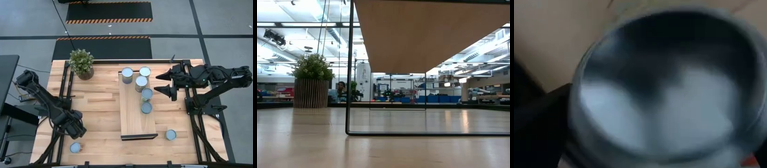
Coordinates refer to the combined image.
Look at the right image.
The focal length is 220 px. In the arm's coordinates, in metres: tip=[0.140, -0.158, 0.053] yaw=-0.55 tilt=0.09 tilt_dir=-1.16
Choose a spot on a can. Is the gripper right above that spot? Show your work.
Can: pixel (674, 85)
Going straight down, the gripper lands at: (657, 95)
Offset right in the picture ~ 0.004 m
Offset up in the picture ~ 0.015 m
Picture right, in the arm's axes = (cos(yaw), sin(yaw)) = (cos(-0.55), sin(-0.55)) = (0.853, -0.523)
Picture up, in the arm's axes = (-sin(yaw), cos(yaw)) = (0.523, 0.853)
Move = offset right * picture right + offset up * picture up = 0.004 * (0.853, -0.523) + 0.015 * (0.523, 0.853) = (0.011, 0.011) m
Target = tip + move = (0.140, -0.158) + (0.011, 0.011) = (0.151, -0.147) m
Distance to move = sqrt(0.011**2 + 0.011**2) = 0.016 m
Lined up (within 0.02 m)? 0.016 < 0.02, so yes
